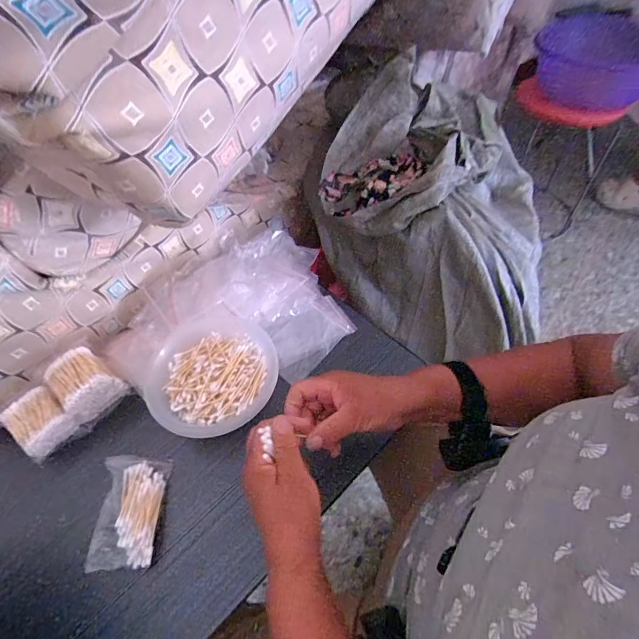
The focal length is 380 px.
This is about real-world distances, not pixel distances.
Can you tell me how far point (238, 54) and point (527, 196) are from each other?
30.40 inches

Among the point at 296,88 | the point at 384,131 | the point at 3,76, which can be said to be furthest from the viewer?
the point at 384,131

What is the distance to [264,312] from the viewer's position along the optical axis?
0.586 metres

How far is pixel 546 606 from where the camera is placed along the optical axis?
0.196 metres

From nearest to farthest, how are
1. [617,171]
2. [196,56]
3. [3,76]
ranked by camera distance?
[3,76], [196,56], [617,171]

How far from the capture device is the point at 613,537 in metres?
0.203

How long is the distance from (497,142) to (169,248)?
27.03 inches

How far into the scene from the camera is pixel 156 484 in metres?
0.454

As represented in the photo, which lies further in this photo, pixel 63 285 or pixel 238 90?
pixel 63 285

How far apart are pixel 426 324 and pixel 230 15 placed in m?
0.590

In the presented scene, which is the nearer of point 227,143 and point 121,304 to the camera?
point 227,143

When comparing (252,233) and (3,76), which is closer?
(3,76)

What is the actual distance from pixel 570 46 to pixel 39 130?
1471 mm

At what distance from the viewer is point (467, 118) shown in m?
0.829

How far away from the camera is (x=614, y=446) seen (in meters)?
0.246

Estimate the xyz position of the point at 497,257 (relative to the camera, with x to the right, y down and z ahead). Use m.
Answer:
(0.318, -0.112, 0.685)

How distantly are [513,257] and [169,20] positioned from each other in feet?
2.141

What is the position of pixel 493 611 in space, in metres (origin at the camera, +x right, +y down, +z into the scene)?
(0.097, 0.162, 0.212)

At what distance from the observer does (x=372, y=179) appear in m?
0.680

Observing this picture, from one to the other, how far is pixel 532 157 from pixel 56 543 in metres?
1.805

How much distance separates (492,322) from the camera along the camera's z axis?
0.718 m

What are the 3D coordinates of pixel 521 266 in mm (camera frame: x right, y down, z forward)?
(388, -102, 736)

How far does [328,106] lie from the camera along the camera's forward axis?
2.967 ft
